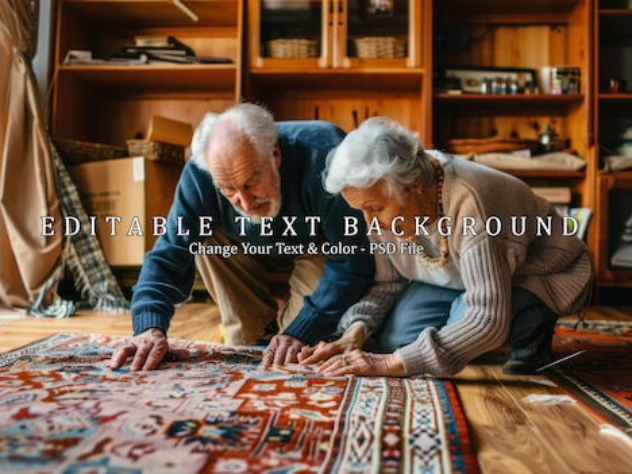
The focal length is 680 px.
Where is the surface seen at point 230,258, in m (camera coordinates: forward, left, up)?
(2.28, 0.29, -0.07)

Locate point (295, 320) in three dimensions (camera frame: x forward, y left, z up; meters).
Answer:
(1.83, 0.06, -0.23)

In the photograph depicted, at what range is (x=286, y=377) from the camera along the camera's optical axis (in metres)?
1.63

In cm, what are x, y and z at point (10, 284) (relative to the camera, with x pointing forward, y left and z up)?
(311, 141, -22)

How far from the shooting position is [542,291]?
1750 mm

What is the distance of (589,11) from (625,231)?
113cm

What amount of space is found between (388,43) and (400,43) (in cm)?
7

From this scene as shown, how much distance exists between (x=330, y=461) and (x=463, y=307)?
717 mm

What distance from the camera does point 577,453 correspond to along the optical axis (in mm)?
1180

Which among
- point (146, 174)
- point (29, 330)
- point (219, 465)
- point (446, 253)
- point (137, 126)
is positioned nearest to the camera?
point (219, 465)

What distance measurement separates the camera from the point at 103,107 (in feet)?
13.3

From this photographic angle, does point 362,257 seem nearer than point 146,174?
Yes

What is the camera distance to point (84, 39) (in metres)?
3.92

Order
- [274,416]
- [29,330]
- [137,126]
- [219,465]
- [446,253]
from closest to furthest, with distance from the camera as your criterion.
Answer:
1. [219,465]
2. [274,416]
3. [446,253]
4. [29,330]
5. [137,126]

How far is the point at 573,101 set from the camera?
369 cm

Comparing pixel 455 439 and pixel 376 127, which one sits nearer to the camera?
pixel 455 439

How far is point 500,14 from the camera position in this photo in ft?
12.6

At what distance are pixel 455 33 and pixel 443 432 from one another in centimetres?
306

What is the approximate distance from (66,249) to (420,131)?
192 centimetres

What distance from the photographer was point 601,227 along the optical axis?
3425 mm

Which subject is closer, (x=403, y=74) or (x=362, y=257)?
(x=362, y=257)

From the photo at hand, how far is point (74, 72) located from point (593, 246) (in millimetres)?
2864

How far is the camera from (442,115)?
3929 millimetres
